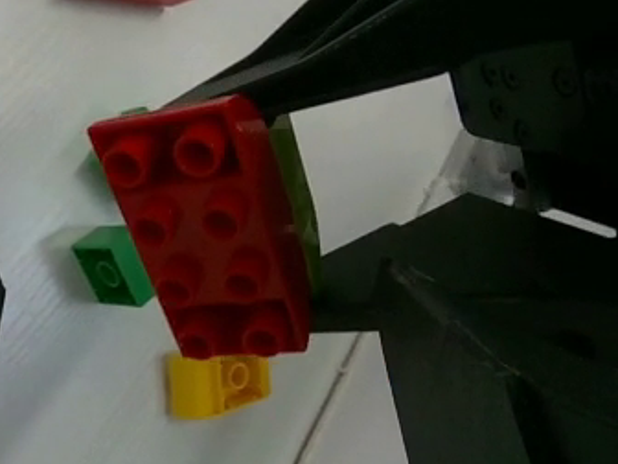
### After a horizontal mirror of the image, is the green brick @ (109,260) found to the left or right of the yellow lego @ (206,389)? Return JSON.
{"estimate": "right"}

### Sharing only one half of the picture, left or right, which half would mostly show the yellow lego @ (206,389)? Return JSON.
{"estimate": "left"}

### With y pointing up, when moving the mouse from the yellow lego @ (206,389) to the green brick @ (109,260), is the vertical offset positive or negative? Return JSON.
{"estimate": "positive"}

